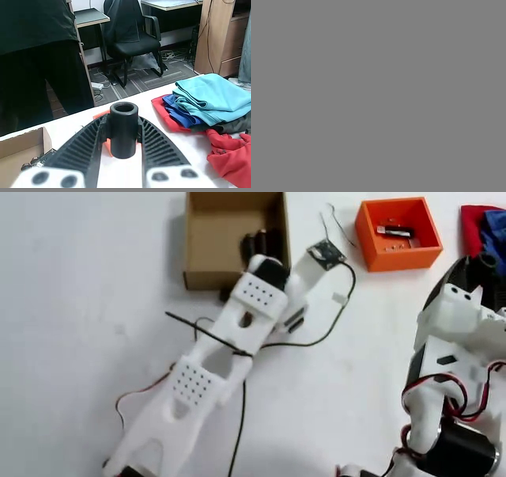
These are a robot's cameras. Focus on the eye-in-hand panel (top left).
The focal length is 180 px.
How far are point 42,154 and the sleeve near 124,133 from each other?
0.37 metres

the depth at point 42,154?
0.42 metres

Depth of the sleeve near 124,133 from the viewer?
0.13 metres

